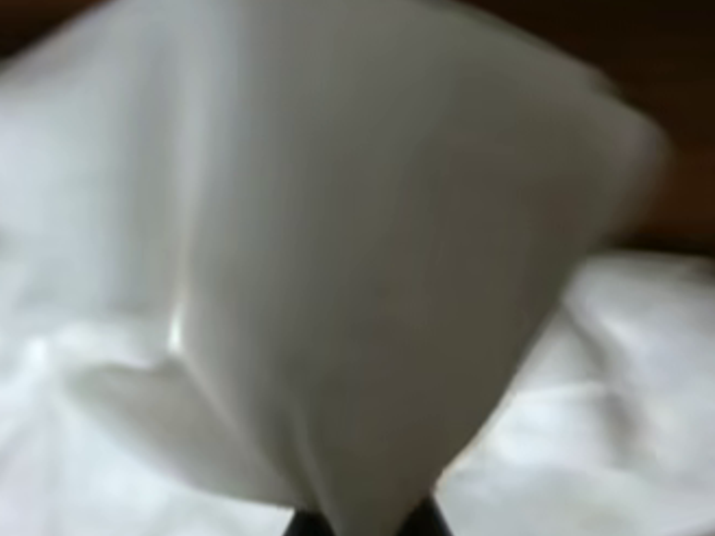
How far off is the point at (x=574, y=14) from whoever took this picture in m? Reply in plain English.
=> The distance between the lens and the point at (x=574, y=14) is 0.154 metres.
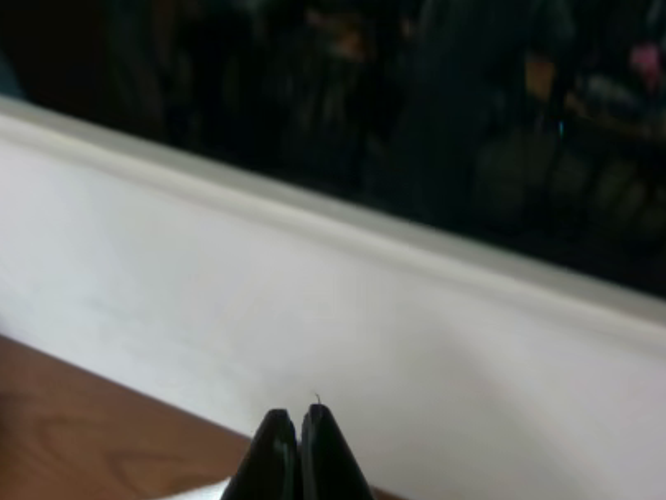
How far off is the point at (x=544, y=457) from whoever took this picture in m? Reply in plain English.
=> The distance between the lens and the point at (x=544, y=457) is 0.607 metres.
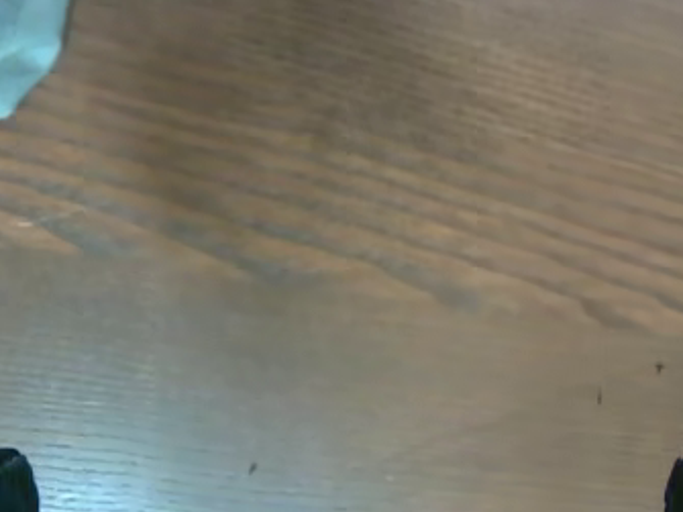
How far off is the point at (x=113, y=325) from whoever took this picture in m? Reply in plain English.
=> The distance between the lens and the point at (x=113, y=325) is 0.285 metres.
